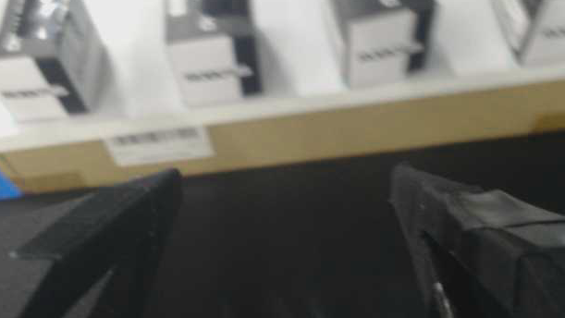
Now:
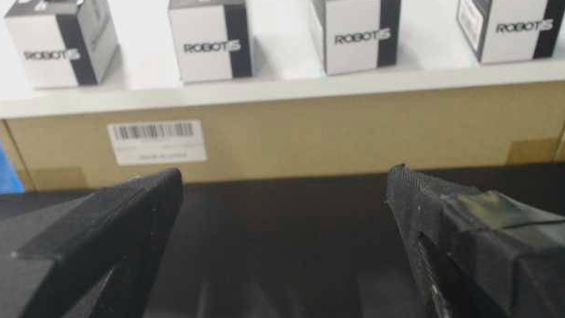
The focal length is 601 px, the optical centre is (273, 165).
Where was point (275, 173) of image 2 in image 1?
[287, 160]
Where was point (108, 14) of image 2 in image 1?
[90, 22]
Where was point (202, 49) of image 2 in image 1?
[206, 78]
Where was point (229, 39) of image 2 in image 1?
[237, 66]
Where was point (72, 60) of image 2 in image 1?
[58, 97]
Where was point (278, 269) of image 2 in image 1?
[302, 279]
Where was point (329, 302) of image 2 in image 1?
[356, 316]
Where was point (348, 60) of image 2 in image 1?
[372, 74]
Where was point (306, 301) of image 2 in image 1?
[333, 316]
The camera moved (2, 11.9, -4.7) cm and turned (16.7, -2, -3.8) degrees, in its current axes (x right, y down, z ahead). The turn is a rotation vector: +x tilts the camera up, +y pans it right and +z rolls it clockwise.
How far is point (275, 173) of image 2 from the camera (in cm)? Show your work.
Same point in image 1: (287, 160)
Lens distortion: small
With the camera's turn undone = (287, 160) rotated by (-16.7, 2, 3.8) degrees = (303, 342)
Disparity in y = 342 − 173 = 169 px
Pixels from centre = 342 − 165 = 177 px
Depth = (focal length × move down − pixels from centre × move ahead) ÷ disparity = (601 × 11.9 − 177 × (-4.7)) ÷ 169 = (7151.9 − (-831.9)) ÷ 169 = 7983.8 ÷ 169 = 47.2 cm
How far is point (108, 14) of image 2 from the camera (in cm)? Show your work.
Same point in image 1: (90, 22)
Lens distortion: small
With the camera's turn undone = (90, 22) rotated by (-16.7, 2, 3.8) degrees = (121, 190)
Disparity in y = 190 − 14 = 176 px
Pixels from centre = 190 − 165 = 25 px
Depth = (focal length × move down − pixels from centre × move ahead) ÷ disparity = (601 × 11.9 − 25 × (-4.7)) ÷ 176 = (7151.9 − (-117.5)) ÷ 176 = 7269.4 ÷ 176 = 41.3 cm
